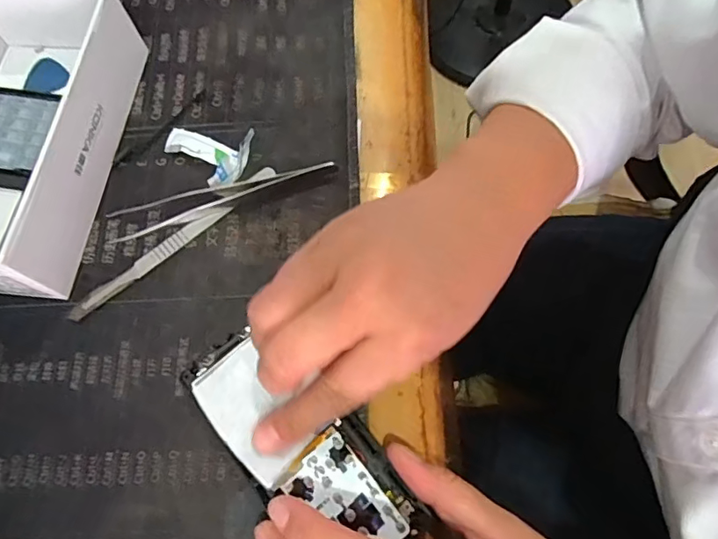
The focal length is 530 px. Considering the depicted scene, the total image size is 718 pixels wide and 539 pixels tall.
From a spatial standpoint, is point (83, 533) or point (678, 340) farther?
point (678, 340)

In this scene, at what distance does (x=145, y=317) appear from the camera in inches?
11.06

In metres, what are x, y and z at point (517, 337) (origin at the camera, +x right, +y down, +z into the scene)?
(0.168, 0.072, 0.562)

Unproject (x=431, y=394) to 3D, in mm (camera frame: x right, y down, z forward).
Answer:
(37, 63, 268)

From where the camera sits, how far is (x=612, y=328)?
0.530 metres

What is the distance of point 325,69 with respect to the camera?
13.18 inches

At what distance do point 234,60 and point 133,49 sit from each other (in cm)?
6.2

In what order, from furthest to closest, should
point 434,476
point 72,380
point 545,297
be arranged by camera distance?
point 545,297
point 72,380
point 434,476

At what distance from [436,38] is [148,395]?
1.226 metres

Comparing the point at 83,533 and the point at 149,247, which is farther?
the point at 149,247

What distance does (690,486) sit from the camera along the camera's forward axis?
0.250 m

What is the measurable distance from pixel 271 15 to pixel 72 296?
21.8 cm

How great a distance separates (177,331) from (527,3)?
4.321 feet

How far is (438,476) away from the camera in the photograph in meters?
0.234

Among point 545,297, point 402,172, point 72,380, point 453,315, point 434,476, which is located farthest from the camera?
point 545,297

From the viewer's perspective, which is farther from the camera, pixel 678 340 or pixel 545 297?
pixel 545 297

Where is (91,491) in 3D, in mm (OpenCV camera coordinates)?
(-127, 105, 251)

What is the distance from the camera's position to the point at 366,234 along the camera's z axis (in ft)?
0.736

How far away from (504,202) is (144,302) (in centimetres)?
19.3

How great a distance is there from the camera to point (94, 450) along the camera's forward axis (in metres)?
0.258

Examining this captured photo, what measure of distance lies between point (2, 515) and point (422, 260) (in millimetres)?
231

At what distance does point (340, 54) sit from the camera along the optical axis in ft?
1.113

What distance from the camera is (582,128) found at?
0.268 metres
